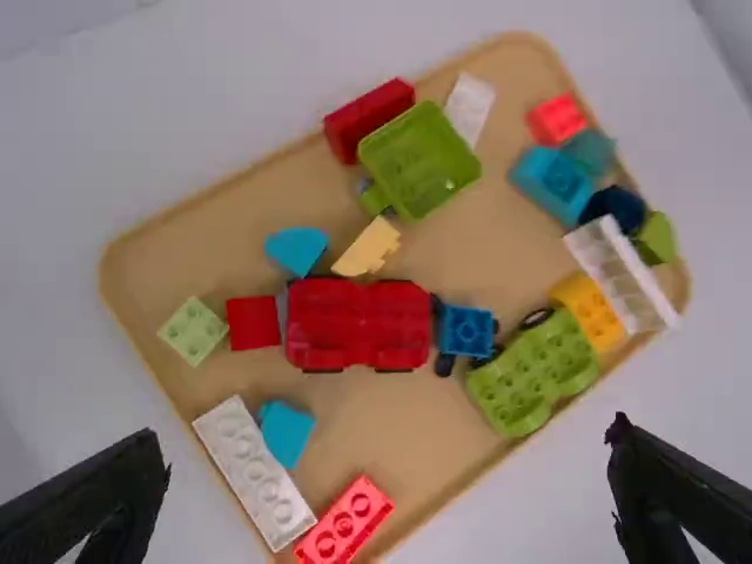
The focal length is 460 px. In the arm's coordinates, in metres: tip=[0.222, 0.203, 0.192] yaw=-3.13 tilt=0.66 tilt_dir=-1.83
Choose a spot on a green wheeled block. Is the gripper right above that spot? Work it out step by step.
Green wheeled block: pixel (531, 374)
Going straight down, the gripper lands at: (320, 395)
Gap right in the image ≈ 0.145 m
Gap up in the image ≈ 0.013 m
Image right, in the arm's axes = (cos(yaw), sin(yaw)) = (cos(-3.13), sin(-3.13)) = (-1.000, -0.012)
Image up, in the arm's axes = (-sin(yaw), cos(yaw)) = (0.012, -1.000)
Move = gap right × image right + gap up × image up = 0.145 × (-1.000, -0.012) + 0.013 × (0.012, -1.000) = (-0.145, -0.015) m
Target = tip + move = (0.222, 0.203) + (-0.145, -0.015) = (0.077, 0.188) m
Distance to move = √((-0.145)² + (-0.015)²) = 0.146 m
Lined up (within 0.02 m)? 0.146 ≥ 0.02, so no
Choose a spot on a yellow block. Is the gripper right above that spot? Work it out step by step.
Yellow block: pixel (588, 310)
Going straight down, the gripper lands at: (320, 395)
Gap right in the image ≈ 0.196 m
Gap up in the image ≈ 0.059 m
Image right, in the arm's axes = (cos(yaw), sin(yaw)) = (cos(-3.13), sin(-3.13)) = (-1.000, -0.012)
Image up, in the arm's axes = (-sin(yaw), cos(yaw)) = (0.012, -1.000)
Move = gap right × image right + gap up × image up = 0.196 × (-1.000, -0.012) + 0.059 × (0.012, -1.000) = (-0.195, -0.061) m
Target = tip + move = (0.222, 0.203) + (-0.195, -0.061) = (0.027, 0.142) m
Distance to move = √((-0.195)² + (-0.061)²) = 0.204 m
Lined up (within 0.02 m)? 0.204 ≥ 0.02, so no
